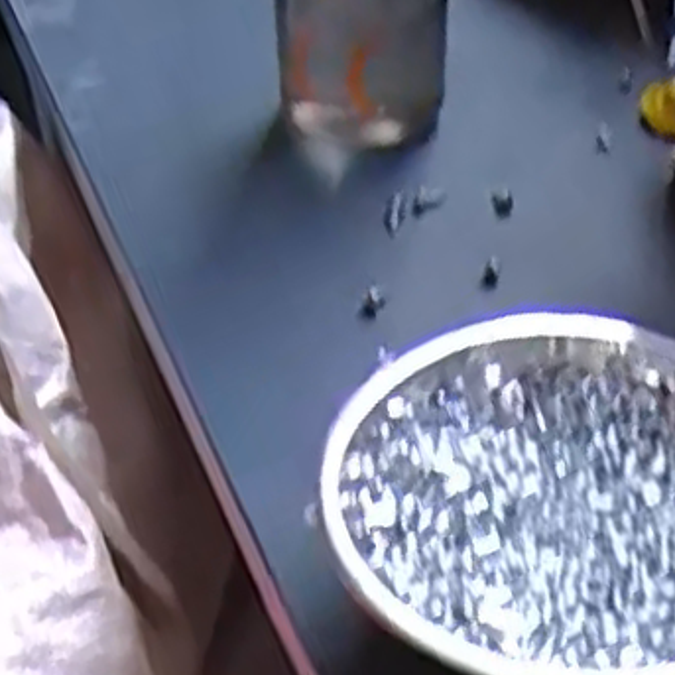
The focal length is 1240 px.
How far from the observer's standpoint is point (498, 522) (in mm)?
415

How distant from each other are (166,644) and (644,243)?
31.9 cm

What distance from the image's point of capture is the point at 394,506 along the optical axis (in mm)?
426

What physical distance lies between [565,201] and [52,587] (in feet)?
1.09

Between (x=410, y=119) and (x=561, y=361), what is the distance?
0.26 m

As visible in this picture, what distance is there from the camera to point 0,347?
0.59m

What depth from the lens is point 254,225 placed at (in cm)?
67.1

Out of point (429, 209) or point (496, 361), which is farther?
point (429, 209)

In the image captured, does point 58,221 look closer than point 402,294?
No

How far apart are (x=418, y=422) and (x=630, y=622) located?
4.45 inches

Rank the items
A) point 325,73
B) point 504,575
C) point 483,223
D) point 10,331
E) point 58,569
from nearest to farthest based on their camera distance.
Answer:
point 504,575, point 58,569, point 10,331, point 483,223, point 325,73

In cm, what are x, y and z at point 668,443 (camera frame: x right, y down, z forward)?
(12.3, 3.9, 45.1)

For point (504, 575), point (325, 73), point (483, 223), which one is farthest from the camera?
point (325, 73)

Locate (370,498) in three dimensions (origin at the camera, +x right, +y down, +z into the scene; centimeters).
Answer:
(1.2, 5.6, 42.9)

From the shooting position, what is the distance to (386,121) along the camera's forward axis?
27.78 inches

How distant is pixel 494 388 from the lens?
0.48 meters

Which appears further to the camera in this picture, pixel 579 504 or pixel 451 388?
pixel 451 388

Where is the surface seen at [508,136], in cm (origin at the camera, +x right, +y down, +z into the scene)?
(9.5, -11.1, 68.4)

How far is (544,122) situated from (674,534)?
0.35 m

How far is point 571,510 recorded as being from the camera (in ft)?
1.38

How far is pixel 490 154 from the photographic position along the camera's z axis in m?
0.67

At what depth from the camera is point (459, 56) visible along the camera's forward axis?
2.356 ft

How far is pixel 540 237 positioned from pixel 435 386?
0.20m
